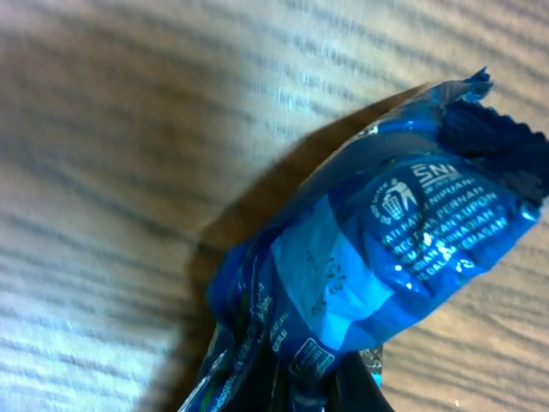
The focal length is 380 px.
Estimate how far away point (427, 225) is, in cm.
6.7
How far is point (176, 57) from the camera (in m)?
0.087
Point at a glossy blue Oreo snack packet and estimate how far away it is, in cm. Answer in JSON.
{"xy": [407, 216], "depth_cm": 6.7}
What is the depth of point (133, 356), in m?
0.101
